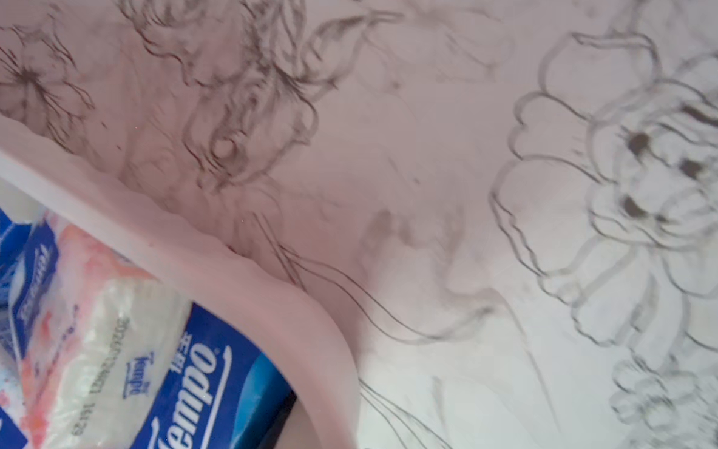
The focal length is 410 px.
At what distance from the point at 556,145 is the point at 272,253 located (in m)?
0.105

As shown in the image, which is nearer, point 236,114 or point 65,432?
point 65,432

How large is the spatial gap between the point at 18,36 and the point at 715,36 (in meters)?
0.255

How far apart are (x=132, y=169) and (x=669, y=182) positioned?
19.2 cm

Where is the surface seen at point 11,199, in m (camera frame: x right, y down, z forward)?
(-0.118, -0.008, 0.135)

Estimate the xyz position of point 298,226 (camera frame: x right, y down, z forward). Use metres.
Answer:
(-0.023, 0.001, 0.152)

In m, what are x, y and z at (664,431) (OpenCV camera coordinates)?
(0.100, 0.064, 0.134)

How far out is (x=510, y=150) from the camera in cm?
14.0

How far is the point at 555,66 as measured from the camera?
13.8 cm

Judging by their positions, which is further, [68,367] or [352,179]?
[352,179]

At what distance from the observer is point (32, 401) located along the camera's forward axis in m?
0.103

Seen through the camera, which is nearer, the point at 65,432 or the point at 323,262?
the point at 65,432

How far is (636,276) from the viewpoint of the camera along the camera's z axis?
0.135 metres

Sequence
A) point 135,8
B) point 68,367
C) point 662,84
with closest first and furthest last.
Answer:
point 68,367 → point 662,84 → point 135,8

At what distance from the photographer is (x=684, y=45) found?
132 millimetres

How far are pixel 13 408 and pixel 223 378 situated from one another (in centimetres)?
8.3

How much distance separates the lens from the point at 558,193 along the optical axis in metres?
0.138

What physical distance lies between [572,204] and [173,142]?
14.7cm

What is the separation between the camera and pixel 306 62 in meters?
0.151

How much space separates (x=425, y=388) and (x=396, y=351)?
1.6 cm

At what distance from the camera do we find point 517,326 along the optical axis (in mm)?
141

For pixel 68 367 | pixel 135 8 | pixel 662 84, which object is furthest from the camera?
pixel 135 8

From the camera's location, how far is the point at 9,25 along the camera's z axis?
17.0 cm
